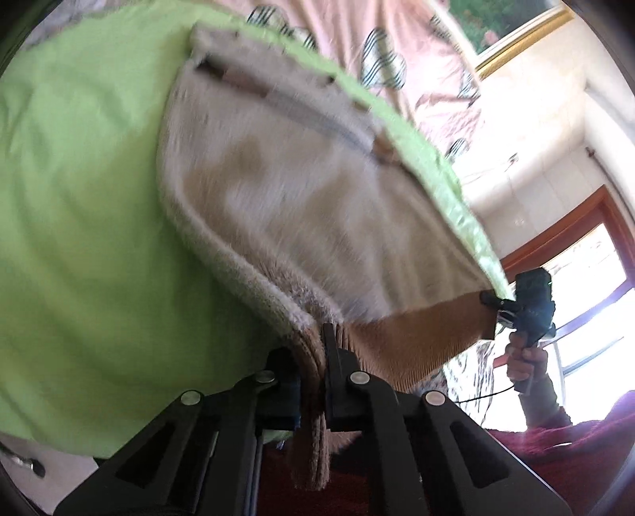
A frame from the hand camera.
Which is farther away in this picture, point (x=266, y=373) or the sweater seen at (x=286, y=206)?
the sweater seen at (x=286, y=206)
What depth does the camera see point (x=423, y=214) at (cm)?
36.7 centimetres
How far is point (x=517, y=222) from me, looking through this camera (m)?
1.481 metres
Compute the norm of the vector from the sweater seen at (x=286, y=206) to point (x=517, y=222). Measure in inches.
85.5 inches
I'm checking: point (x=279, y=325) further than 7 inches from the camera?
no
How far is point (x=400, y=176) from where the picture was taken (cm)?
41.5 centimetres
